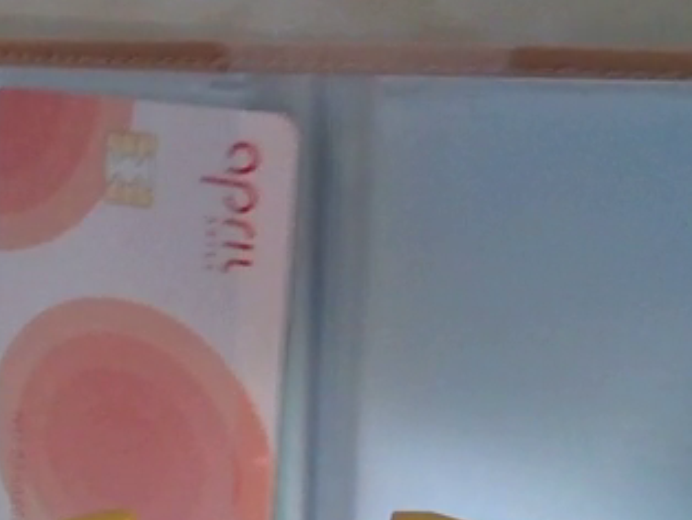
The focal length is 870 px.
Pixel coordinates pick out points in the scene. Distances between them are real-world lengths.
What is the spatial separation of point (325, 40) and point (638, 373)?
0.204 ft

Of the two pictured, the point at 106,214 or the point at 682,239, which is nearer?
the point at 682,239

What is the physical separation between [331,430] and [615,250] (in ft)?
0.16

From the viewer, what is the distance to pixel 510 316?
0.12 meters

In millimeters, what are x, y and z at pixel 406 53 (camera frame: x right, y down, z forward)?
(8, -29, 122)

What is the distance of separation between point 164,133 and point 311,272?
0.03 meters

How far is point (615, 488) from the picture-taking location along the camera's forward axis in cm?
11.6

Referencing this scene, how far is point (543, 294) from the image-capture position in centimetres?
11.4

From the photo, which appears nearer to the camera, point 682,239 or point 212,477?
point 682,239

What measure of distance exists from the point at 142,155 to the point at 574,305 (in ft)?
0.21

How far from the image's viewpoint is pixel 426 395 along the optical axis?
123 mm

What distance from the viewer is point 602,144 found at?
0.11 meters

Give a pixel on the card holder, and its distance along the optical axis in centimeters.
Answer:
(613, 351), 11.2 centimeters

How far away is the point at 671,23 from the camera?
11.0 cm

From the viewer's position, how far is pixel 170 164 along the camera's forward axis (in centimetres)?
12.7

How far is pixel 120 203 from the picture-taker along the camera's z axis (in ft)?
0.43

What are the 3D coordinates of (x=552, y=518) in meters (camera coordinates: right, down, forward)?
(0.027, 0.034, 0.120)
